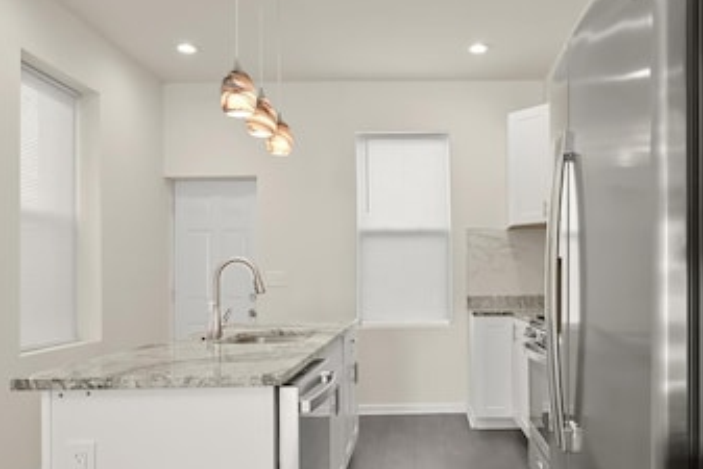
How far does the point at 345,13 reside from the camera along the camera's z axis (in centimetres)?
420

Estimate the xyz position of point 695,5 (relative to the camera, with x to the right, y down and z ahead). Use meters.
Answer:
(0.61, -0.40, 1.02)

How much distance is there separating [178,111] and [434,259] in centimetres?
272

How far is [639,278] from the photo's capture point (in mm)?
1065

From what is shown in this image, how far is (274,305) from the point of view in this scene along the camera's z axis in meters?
5.55

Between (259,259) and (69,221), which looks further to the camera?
(259,259)

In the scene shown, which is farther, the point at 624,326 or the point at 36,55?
the point at 36,55

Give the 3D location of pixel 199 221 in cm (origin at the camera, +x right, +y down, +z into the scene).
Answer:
(-140, -10, 595)

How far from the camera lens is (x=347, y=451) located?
342cm

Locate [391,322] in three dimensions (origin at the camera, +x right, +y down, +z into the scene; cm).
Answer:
(39, 81, 549)

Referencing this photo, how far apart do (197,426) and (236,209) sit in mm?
4282

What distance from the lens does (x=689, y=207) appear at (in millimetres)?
993

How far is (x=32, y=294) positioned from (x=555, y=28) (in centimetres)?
396

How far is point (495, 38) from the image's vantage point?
14.9ft

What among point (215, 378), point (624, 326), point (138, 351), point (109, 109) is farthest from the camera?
point (109, 109)

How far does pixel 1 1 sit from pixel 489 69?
3.48 m

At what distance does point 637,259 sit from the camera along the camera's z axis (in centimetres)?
108

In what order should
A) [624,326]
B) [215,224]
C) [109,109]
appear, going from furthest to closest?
1. [215,224]
2. [109,109]
3. [624,326]

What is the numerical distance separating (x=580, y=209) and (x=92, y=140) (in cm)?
418

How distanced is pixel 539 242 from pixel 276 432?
4.00 m

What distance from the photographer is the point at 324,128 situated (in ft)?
18.4

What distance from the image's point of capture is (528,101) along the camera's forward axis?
540 cm
